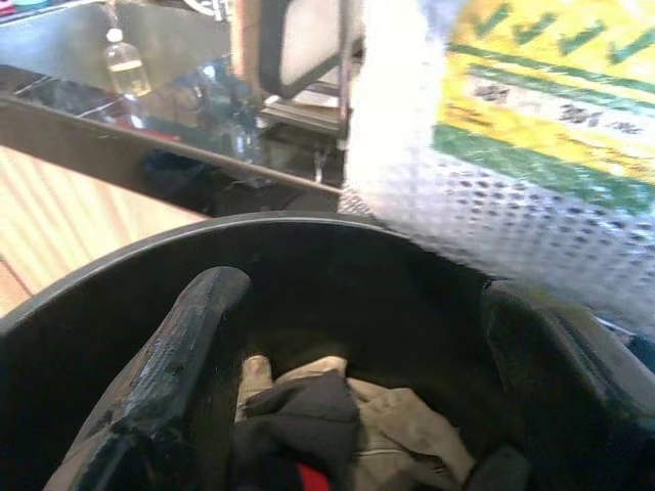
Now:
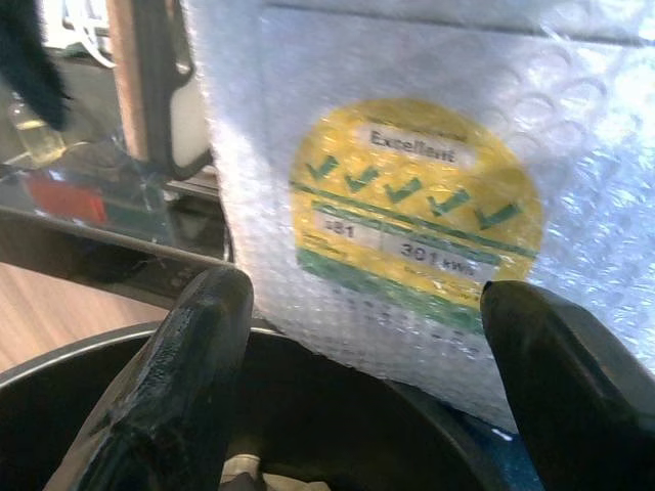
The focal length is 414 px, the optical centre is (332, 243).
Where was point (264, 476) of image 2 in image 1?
[348, 380]
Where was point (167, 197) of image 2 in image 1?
[259, 125]
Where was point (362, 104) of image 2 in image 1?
out of view
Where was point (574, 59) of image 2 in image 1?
out of view
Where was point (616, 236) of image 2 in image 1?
out of view
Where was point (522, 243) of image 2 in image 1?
out of view
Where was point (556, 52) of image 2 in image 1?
out of view
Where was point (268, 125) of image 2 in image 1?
out of view
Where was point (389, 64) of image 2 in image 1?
out of view
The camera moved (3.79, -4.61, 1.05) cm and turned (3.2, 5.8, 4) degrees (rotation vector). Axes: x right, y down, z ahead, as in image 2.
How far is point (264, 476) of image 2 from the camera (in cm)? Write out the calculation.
In image 1: (348, 380)
Lens distortion: small
Without the rotation = (348, 380) rotated by (-3.2, -5.8, -4) degrees = (317, 406)
Disparity in y = 406 - 476 = -70 px
Pixels from centre = 406 - 243 = 163 px
Depth = (focal length · move down - pixels from centre · move ahead) / disparity = (414 · (-4.61) - 163 · 1.05) / (-70) = (-1908.54 - 171.15) / (-70) = -2079.69 / (-70) = 29.7 cm
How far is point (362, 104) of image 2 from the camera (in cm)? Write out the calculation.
In image 1: out of view, so can't triangulate
Depth ≈ 11.8 cm
